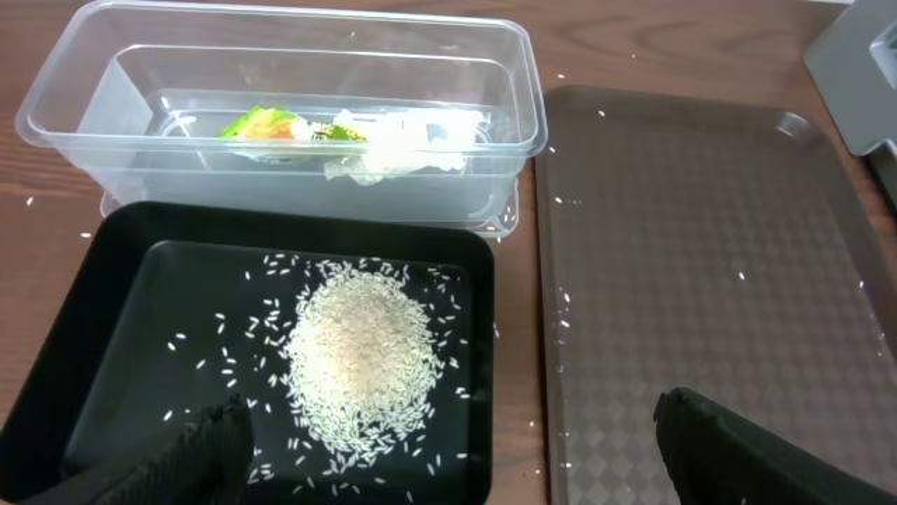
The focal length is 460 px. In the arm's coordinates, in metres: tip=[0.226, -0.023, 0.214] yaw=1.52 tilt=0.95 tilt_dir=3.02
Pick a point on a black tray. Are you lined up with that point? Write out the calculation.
Black tray: at (173, 254)
Going straight down, the gripper lands at: (411, 470)
Error right in the picture ≈ -0.189 m
Error up in the picture ≈ 0.146 m
Picture right, in the arm's axes = (cos(yaw), sin(yaw)) = (cos(1.52), sin(1.52)) = (0.051, 0.999)
Picture up, in the arm's axes = (-sin(yaw), cos(yaw)) = (-0.999, 0.051)
Move = error right × picture right + error up × picture up = -0.189 × (0.051, 0.999) + 0.146 × (-0.999, 0.051) = (-0.155, -0.181) m
Target = tip + move = (0.226, -0.023) + (-0.155, -0.181) = (0.071, -0.204) m
Length of the move = √((-0.155)² + (-0.181)²) = 0.238 m
Lined up (within 0.02 m)? 0.238 ≥ 0.02, so no
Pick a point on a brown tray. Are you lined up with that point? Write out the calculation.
Brown tray: at (715, 261)
Going straight down, the gripper lands at: (411, 470)
Error right in the picture ≈ 0.250 m
Error up in the picture ≈ 0.164 m
Picture right, in the arm's axes = (cos(yaw), sin(yaw)) = (cos(1.52), sin(1.52)) = (0.051, 0.999)
Picture up, in the arm's axes = (-sin(yaw), cos(yaw)) = (-0.999, 0.051)
Move = error right × picture right + error up × picture up = 0.250 × (0.051, 0.999) + 0.164 × (-0.999, 0.051) = (-0.151, 0.258) m
Target = tip + move = (0.226, -0.023) + (-0.151, 0.258) = (0.075, 0.235) m
Length of the move = √((-0.151)² + 0.258²) = 0.299 m
Lined up (within 0.02 m)? 0.299 ≥ 0.02, so no
